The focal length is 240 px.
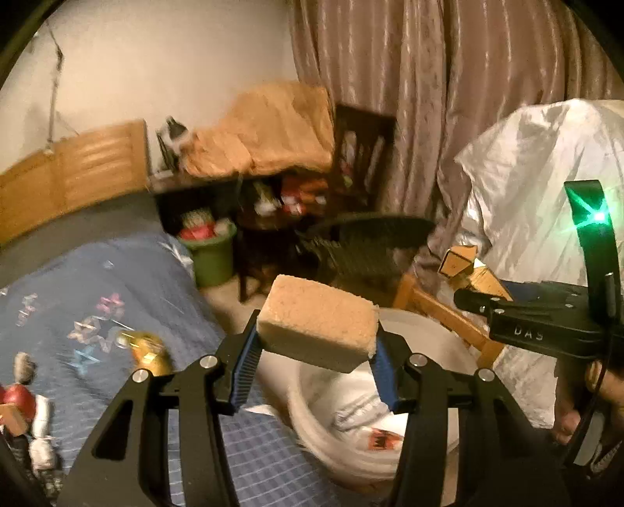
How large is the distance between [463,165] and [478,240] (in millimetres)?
323

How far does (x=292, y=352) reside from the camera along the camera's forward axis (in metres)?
0.105

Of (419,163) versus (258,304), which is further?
(258,304)

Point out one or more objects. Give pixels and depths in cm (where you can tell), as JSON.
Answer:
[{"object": "white bin", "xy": [351, 449]}, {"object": "tan sponge", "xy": [318, 326], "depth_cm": 9.6}, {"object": "blue patterned bedspread", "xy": [129, 281], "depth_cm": 41.8}, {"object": "green bucket", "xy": [213, 259], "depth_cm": 115.5}, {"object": "crumpled gold wrapper", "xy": [150, 351], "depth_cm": 23.1}]

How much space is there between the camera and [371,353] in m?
0.094

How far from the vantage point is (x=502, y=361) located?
0.380 meters

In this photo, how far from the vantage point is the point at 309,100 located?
4.266 ft

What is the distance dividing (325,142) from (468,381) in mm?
1356

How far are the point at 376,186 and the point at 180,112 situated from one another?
58.75 inches

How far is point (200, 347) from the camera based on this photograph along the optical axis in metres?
0.300

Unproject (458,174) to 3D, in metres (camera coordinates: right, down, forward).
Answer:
(0.672, -0.392, 0.941)

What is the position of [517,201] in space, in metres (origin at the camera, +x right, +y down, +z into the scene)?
(0.434, -0.123, 0.369)

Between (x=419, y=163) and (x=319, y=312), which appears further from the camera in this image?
(x=419, y=163)

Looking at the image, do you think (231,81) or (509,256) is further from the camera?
(231,81)

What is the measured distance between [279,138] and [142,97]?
3.697 feet

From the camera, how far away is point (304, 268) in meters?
1.454

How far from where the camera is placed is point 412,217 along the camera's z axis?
27.62 inches

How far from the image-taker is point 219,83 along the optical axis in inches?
54.80
